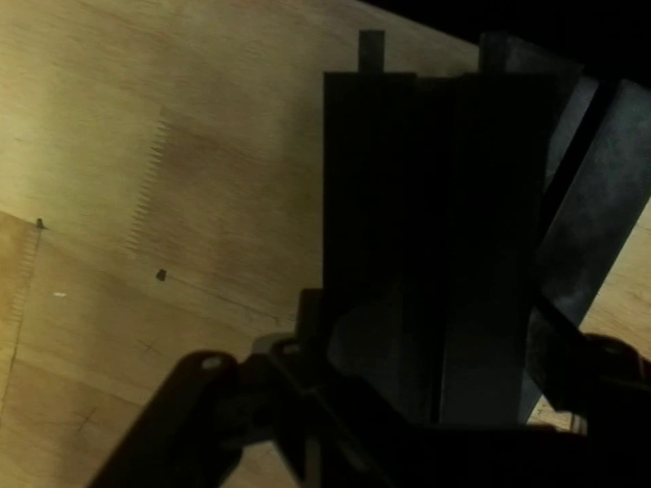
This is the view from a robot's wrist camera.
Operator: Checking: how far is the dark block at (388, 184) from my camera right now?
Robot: 14.2 centimeters
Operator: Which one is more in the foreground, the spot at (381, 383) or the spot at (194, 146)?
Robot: the spot at (381, 383)
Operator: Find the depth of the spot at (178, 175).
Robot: 23.5 centimeters
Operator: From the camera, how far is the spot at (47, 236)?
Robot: 24.8 centimeters
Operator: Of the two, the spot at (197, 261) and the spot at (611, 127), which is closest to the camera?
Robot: the spot at (611, 127)
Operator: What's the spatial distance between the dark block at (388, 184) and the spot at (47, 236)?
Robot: 18.9 centimeters
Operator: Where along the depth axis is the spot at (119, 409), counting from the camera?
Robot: 26.9 centimeters
